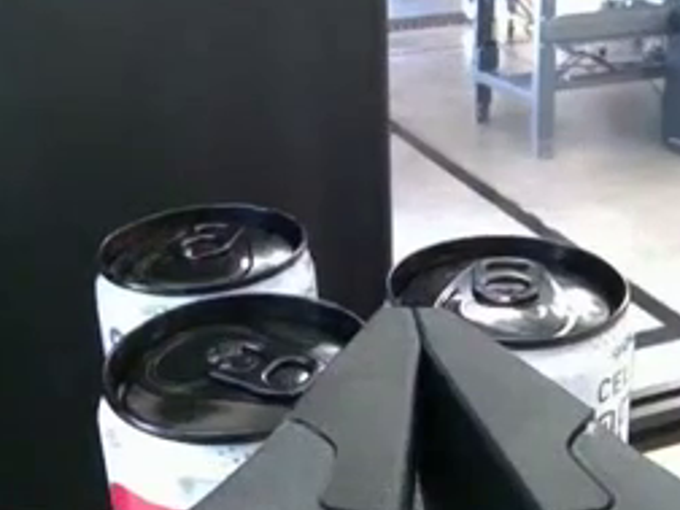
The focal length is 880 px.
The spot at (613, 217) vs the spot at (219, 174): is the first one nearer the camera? No
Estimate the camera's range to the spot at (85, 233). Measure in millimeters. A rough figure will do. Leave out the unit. 790
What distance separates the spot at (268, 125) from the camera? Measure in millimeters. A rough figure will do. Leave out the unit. 831
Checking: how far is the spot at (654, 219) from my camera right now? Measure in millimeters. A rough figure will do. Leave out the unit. 3050
